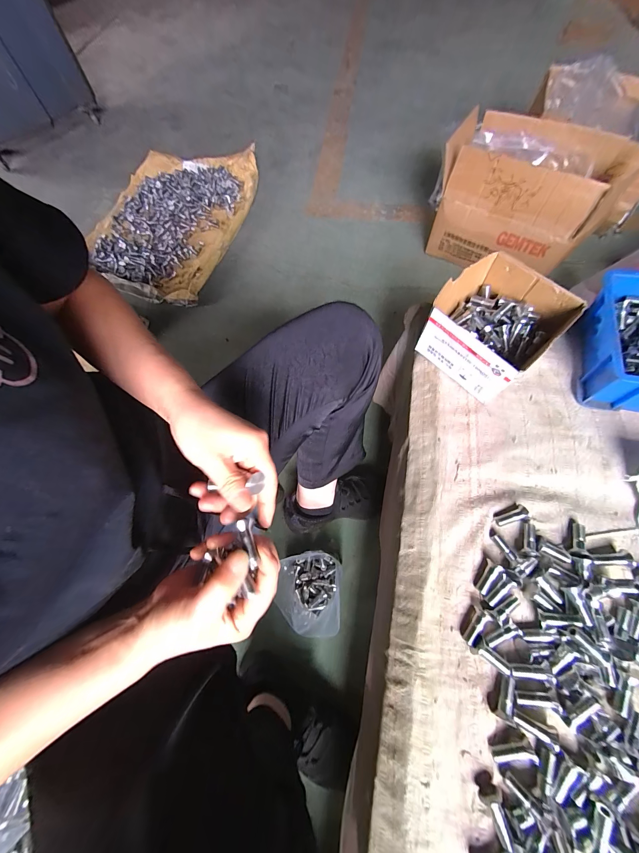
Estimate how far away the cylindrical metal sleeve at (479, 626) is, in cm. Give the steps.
Edge pixels: (485, 610), (463, 639)
True size ≈ 3.7 cm
Size in the image = √((485 − 463)² + (639 − 610)²) = 36 px
Focal length ≈ 300 px
Distance from the camera = focal length × true size / size in the image = 300 × 3.7 / 36 = 30.8 cm
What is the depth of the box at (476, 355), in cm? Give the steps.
Edge pixels: (537, 272), (452, 380)
True size ≈ 18.6 cm
Size in the image = √((537 − 452)² + (380 − 272)²) = 137 px
Distance from the camera = focal length × true size / size in the image = 300 × 18.6 / 137 = 40.7 cm
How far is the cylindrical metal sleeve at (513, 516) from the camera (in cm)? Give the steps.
Edge pixels: (492, 521), (528, 511)
True size ≈ 4.4 cm
Size in the image = √((528 − 492)² + (521 − 511)²) = 37 px
Distance from the camera = focal length × true size / size in the image = 300 × 4.4 / 37 = 35.7 cm
